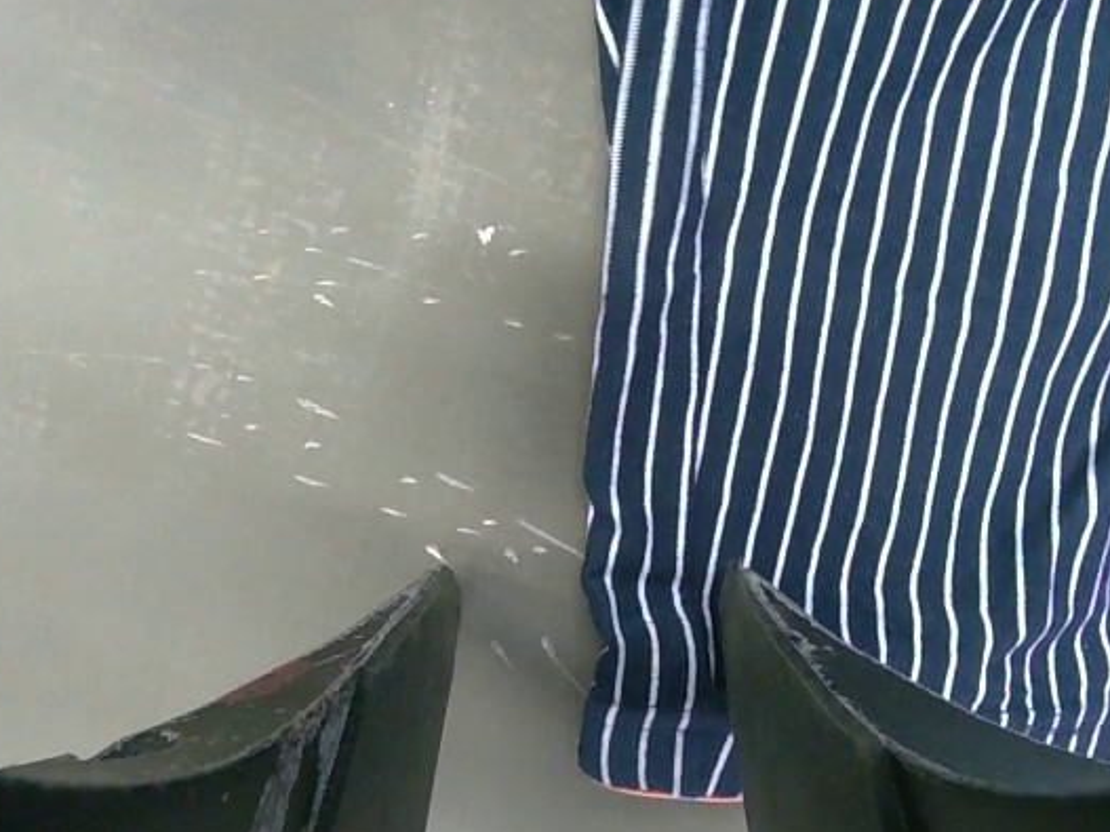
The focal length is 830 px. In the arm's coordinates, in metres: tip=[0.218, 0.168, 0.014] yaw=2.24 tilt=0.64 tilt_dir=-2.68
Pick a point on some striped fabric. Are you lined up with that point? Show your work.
Striped fabric: pixel (938, 354)
Where the gripper would land if lowered vertically: (587, 590)
Error right in the image ≈ 0.062 m
Error up in the image ≈ 0.043 m
Image right, in the arm's axes = (cos(yaw), sin(yaw)) = (cos(2.24), sin(2.24)) = (-0.620, 0.784)
Image up, in the arm's axes = (-sin(yaw), cos(yaw)) = (-0.784, -0.620)
Move = error right × image right + error up × image up = 0.062 × (-0.620, 0.784) + 0.043 × (-0.784, -0.620) = (-0.072, 0.022) m
New position = tip + move = (0.218, 0.168) + (-0.072, 0.022) = (0.146, 0.190) m
Distance to move = √((-0.072)² + 0.022²) = 0.075 m
Lined up (within 0.02 m)? 0.075 ≥ 0.02, so no
